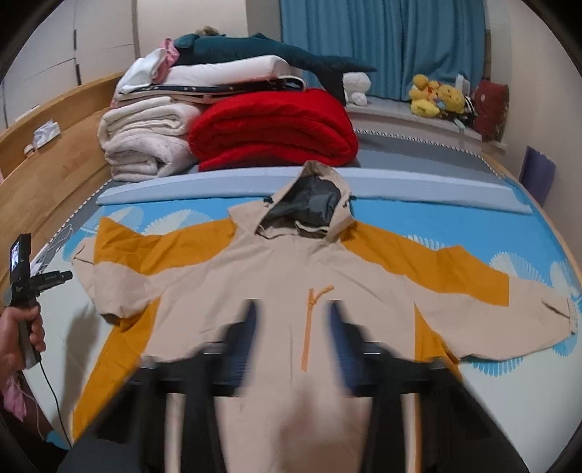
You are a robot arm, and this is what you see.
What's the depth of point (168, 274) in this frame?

0.408 m

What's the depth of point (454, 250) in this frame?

0.366 m

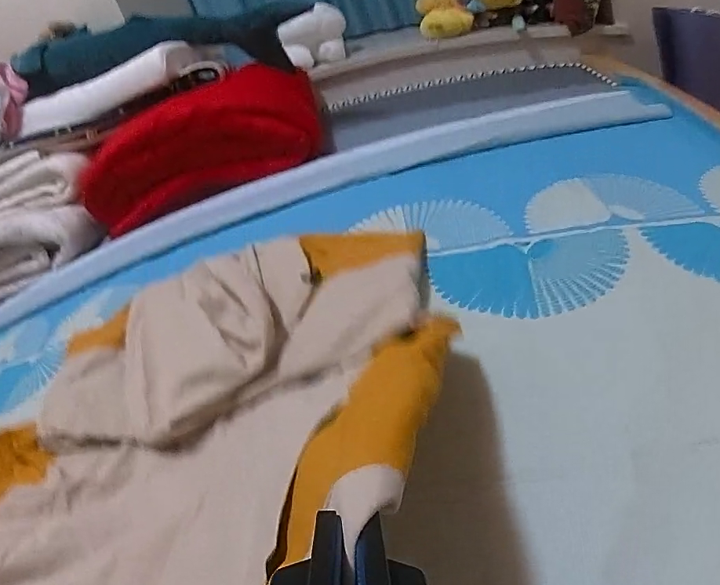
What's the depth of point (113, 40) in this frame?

1.032 m

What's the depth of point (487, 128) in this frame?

0.942 m

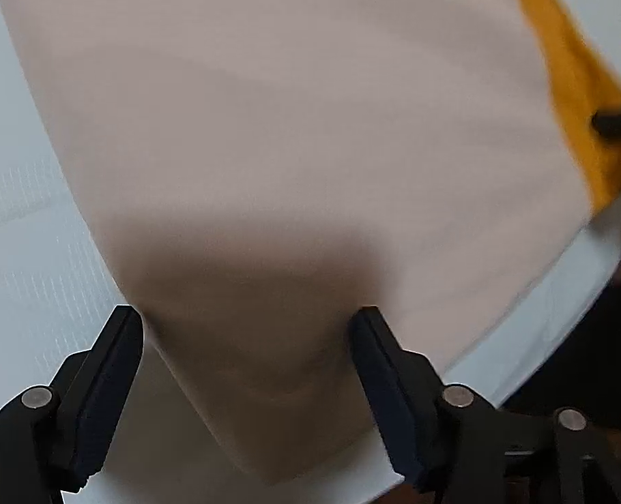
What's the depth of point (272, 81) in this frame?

0.126 m

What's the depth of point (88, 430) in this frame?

0.070 m

